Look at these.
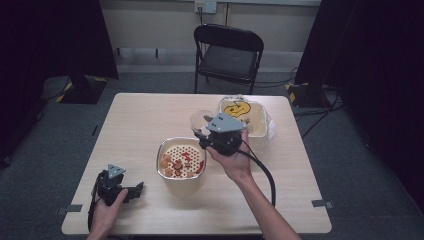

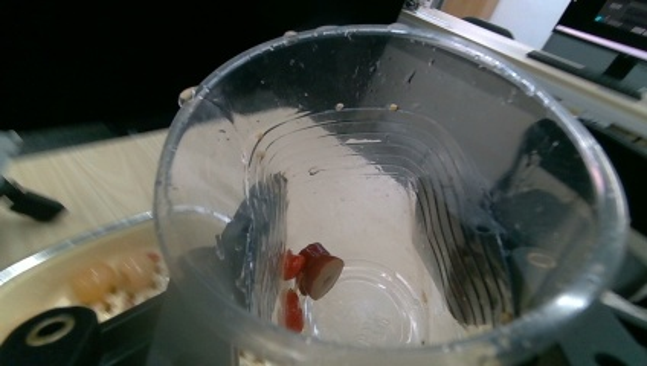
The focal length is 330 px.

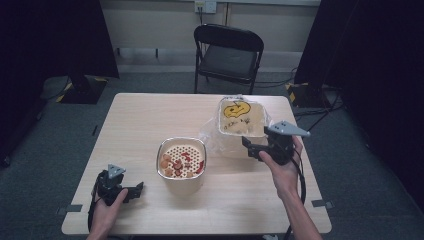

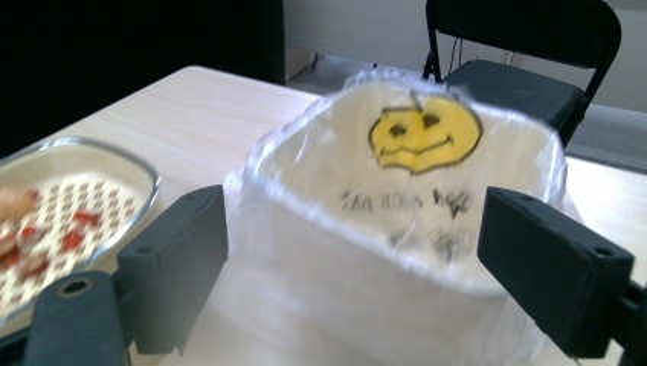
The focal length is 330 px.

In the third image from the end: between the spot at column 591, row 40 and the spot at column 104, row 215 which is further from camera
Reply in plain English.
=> Looks like the spot at column 591, row 40.
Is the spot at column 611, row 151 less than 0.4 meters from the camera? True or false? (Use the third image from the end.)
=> false
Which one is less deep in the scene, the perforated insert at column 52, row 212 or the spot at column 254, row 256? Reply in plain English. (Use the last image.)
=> I'd say the perforated insert at column 52, row 212.
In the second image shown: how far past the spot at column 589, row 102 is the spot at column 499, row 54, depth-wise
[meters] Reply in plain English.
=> Something like 0.20 meters.
